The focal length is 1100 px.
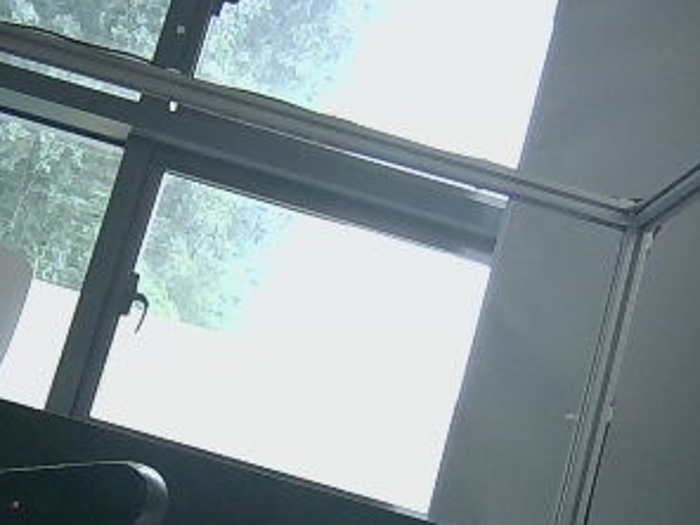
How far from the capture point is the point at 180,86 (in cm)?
141.1

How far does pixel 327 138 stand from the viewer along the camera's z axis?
145.7 cm

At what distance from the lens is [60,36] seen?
55.38 inches

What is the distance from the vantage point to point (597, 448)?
4.571ft
